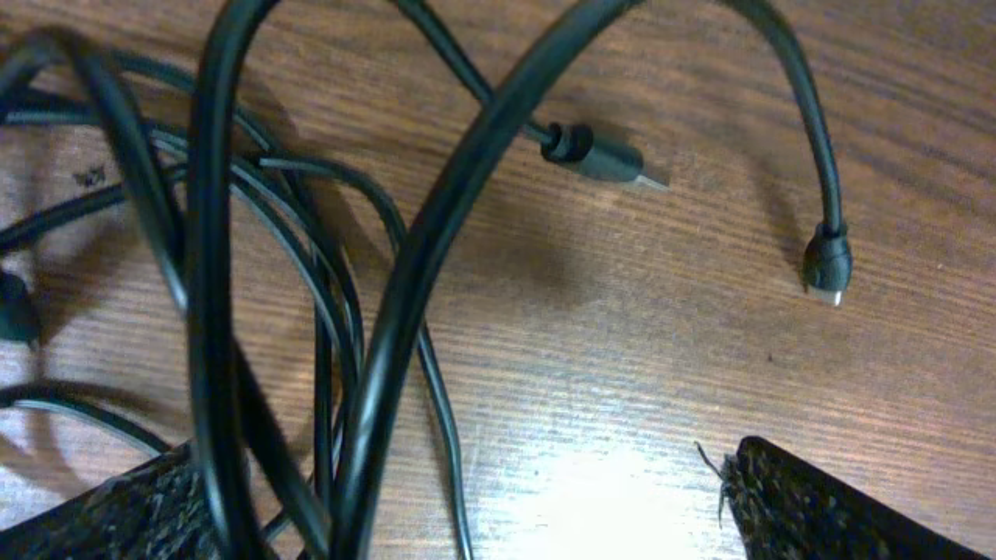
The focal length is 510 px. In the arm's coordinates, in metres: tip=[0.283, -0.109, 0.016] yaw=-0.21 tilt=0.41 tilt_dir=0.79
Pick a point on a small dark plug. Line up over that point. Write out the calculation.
Small dark plug: at (828, 249)
Where the gripper would land: (468, 408)
Error right in the image ≈ 0.093 m
Error up in the image ≈ 0.038 m
Image right, in the arm's axes = (cos(yaw), sin(yaw)) = (cos(-0.21), sin(-0.21)) = (0.978, -0.208)
Image up, in the arm's axes = (-sin(yaw), cos(yaw)) = (0.208, 0.978)
Move = error right × image right + error up × image up = 0.093 × (0.978, -0.208) + 0.038 × (0.208, 0.978) = (0.099, 0.018) m
New position = tip + move = (0.283, -0.109) + (0.099, 0.018) = (0.382, -0.091) m
Length of the move = √(0.099² + 0.018²) = 0.101 m
Lined up before the move (within 0.02 m)? 0.101 ≥ 0.02, so no
